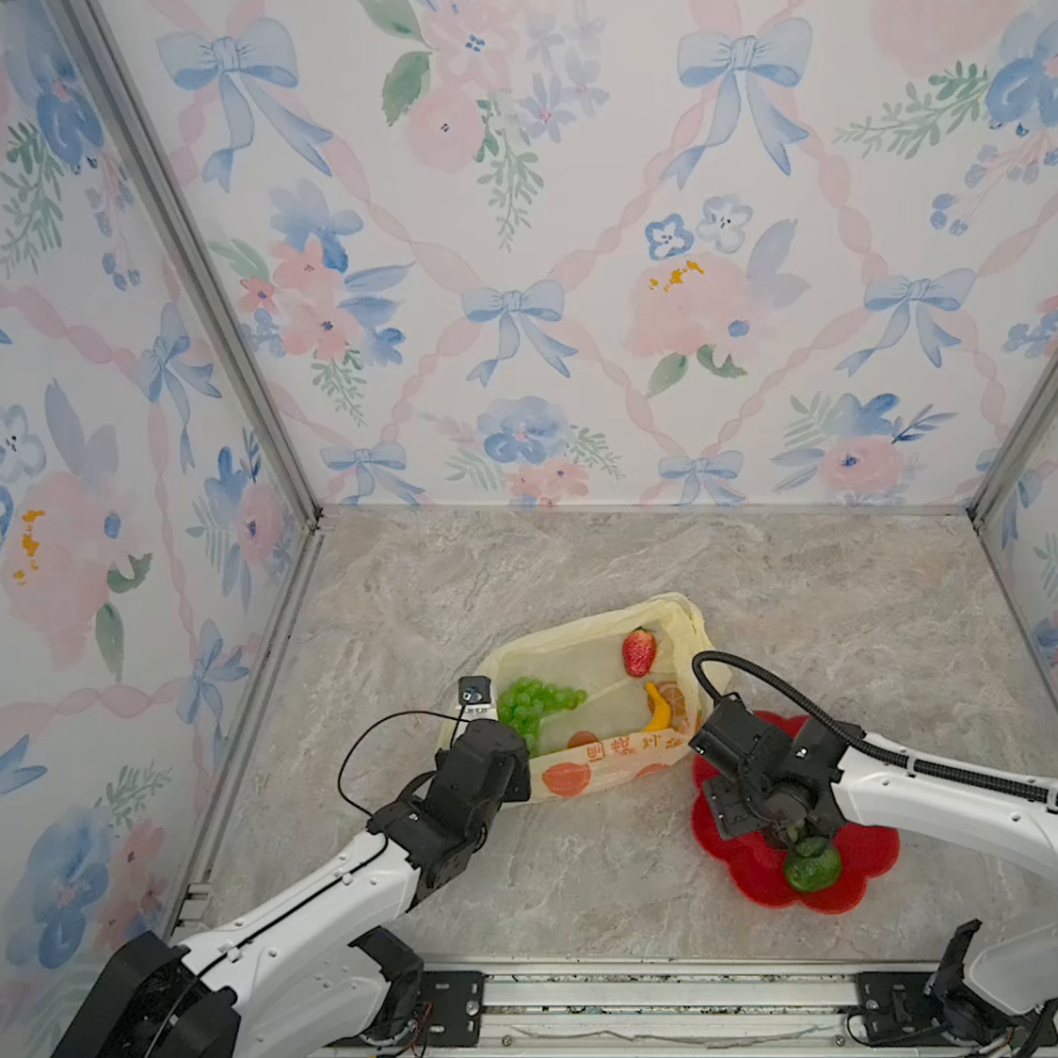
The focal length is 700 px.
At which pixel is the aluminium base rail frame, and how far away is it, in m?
(533, 1034), 0.743 m
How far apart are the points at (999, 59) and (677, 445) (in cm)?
61.0
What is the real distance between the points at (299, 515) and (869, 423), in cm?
97.8
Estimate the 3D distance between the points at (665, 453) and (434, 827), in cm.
74.8
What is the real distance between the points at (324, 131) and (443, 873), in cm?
82.7
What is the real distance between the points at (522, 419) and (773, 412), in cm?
39.8
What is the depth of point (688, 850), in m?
0.863
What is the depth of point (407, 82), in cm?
77.8
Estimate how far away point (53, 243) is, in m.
0.687
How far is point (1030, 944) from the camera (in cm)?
56.9
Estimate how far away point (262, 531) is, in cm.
112.9
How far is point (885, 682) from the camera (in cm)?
101.8
